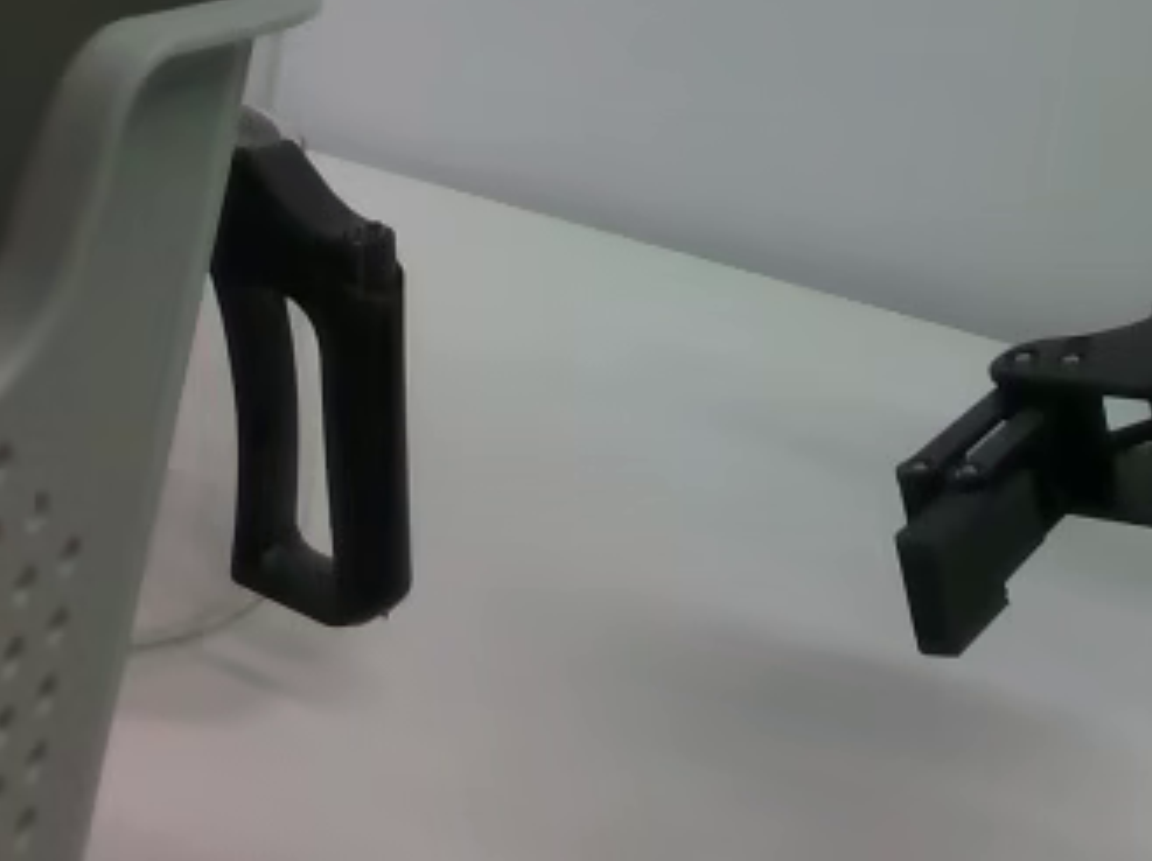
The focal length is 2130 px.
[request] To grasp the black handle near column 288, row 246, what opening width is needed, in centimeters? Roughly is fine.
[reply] 4 centimeters
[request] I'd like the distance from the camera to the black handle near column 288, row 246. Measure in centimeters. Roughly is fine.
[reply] 46 centimeters
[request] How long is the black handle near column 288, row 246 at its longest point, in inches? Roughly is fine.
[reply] 4 inches
